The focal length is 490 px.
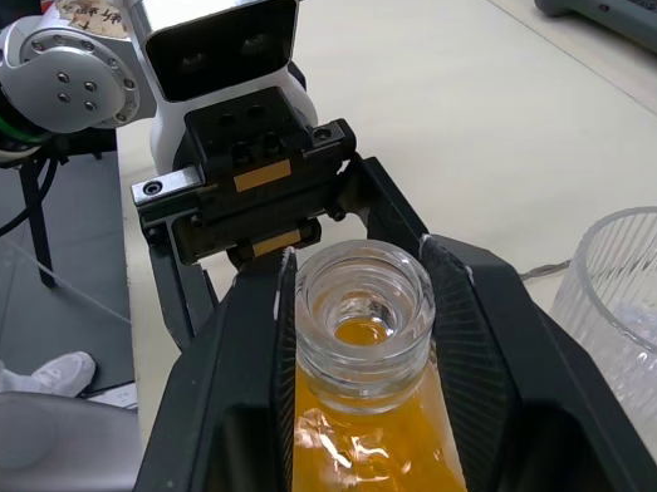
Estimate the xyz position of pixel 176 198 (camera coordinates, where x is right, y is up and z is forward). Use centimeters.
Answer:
(-4.4, 1.4, 14.1)

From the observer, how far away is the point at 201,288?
5.50 inches

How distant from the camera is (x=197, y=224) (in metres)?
0.151

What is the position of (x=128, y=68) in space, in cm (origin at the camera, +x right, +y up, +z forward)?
(-9.1, 8.1, 21.6)

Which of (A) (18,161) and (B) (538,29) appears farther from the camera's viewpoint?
(B) (538,29)

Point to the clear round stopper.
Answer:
[363,295]

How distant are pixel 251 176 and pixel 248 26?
0.148 feet

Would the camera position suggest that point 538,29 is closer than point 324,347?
No

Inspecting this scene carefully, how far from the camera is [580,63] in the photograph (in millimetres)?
419

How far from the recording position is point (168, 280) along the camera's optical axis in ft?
0.463

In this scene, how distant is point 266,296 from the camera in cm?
7.4

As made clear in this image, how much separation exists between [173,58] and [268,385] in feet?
0.285

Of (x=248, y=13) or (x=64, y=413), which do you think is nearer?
(x=248, y=13)

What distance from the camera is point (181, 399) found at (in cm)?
6.2

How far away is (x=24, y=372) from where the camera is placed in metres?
1.105

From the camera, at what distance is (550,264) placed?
280 mm

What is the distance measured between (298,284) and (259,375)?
0.041m
